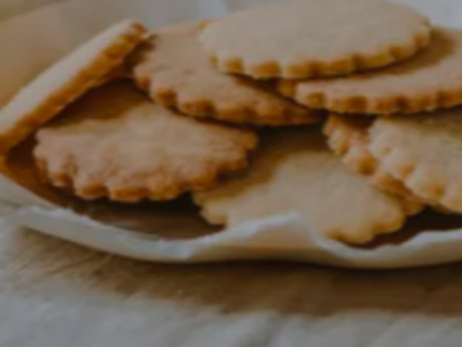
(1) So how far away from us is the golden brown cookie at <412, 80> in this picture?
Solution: 74.4cm
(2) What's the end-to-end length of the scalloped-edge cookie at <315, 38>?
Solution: 6.5cm
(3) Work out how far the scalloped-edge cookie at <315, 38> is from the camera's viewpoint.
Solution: 76.4cm
